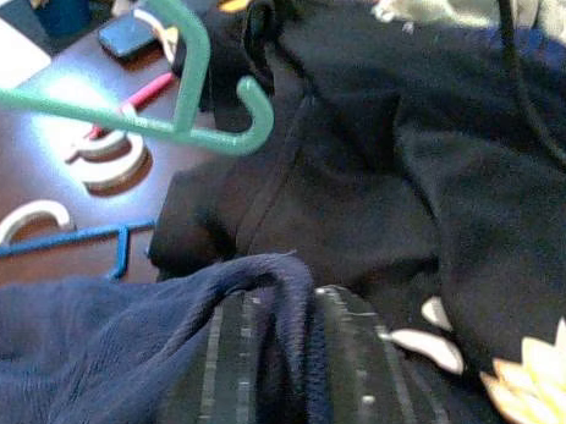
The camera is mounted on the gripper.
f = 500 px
Would you say the spot at pixel (433, 264) or the spot at pixel (554, 380) is farther from the camera? Answer: the spot at pixel (433, 264)
What's the depth to the spot at pixel (43, 392)? Answer in cm. Answer: approximately 15.3 cm
which one closer to camera, the spot at pixel (493, 341) or the spot at pixel (305, 161)? Answer: the spot at pixel (493, 341)
Which is more close to camera, the spot at pixel (300, 87) or the spot at pixel (329, 329)? Answer: the spot at pixel (329, 329)
